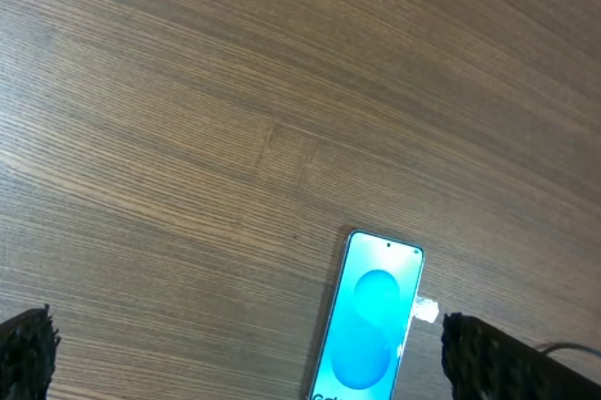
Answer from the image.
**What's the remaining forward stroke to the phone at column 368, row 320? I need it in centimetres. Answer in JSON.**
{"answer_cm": 17.8}

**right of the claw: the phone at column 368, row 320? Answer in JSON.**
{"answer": true}

